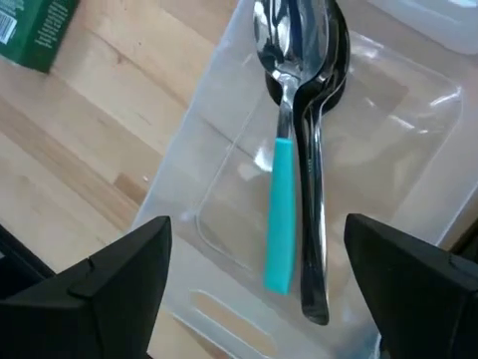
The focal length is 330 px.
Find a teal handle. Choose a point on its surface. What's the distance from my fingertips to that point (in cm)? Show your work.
Where the fingertips would meet: at (267, 233), depth: about 10.9 cm
Teal handle: at (280, 244), depth: about 20.6 cm
Ahead = object depth - fingertip depth = 20.6 - 10.9 = 9.7 cm
Right of the fingertips: about 1.8 cm
Down from the fingertips: about 2.4 cm
Straight-line distance = sqrt(ahead^2 + right^2 + down^2) = sqrt(9.7^2 + 1.8^2 + 2.4^2) = 10.2 cm
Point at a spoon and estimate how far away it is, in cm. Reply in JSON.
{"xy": [291, 20], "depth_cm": 15.5}
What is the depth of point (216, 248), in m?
0.243
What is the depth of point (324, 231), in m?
0.207
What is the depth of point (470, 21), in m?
0.196
